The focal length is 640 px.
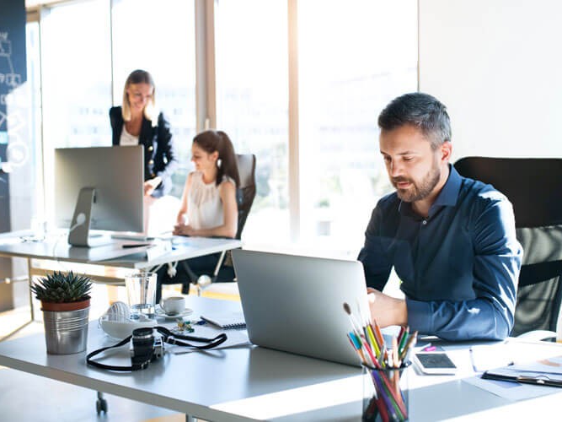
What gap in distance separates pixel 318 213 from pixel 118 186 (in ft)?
7.06

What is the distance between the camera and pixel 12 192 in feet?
16.6

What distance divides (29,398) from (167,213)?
9.33ft

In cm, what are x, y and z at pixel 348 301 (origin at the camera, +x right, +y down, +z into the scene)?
(13, 18, 126)

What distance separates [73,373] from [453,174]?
45.5 inches

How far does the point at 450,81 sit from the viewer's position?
410 cm

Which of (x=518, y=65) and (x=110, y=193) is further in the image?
(x=518, y=65)

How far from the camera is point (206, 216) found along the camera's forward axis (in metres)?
3.91

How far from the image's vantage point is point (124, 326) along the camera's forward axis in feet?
5.21

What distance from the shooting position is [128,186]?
124 inches

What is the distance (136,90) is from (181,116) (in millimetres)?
1412

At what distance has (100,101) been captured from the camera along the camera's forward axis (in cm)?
628

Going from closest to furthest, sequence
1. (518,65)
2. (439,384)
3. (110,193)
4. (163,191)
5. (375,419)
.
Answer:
(375,419)
(439,384)
(110,193)
(518,65)
(163,191)

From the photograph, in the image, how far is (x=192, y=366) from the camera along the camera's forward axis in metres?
1.39

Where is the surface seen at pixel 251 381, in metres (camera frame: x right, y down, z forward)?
(-0.06, 0.34, 1.28)

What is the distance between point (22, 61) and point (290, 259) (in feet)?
14.8

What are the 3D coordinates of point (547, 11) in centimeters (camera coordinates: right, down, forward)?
(156, -117, 375)

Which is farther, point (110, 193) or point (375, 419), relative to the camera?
point (110, 193)

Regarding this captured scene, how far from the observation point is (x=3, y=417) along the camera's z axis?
2897mm

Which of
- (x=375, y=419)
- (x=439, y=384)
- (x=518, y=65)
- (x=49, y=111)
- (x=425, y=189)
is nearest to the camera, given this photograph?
(x=375, y=419)

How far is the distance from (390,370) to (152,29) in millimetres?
5313

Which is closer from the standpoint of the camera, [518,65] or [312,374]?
[312,374]

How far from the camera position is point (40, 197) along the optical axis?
681 centimetres
